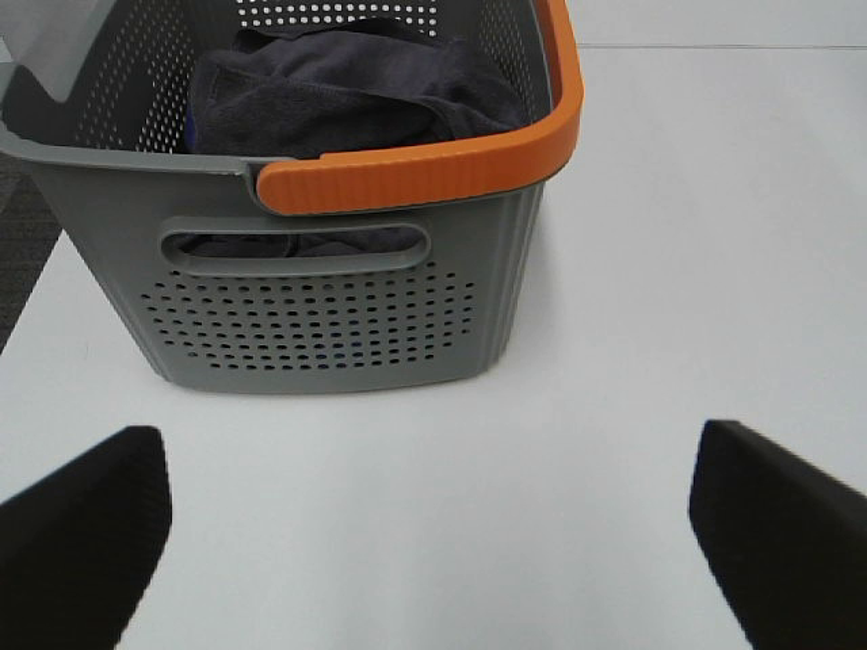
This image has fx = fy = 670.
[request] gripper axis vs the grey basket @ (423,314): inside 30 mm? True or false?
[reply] false
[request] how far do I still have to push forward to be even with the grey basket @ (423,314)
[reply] roughly 8.8 in
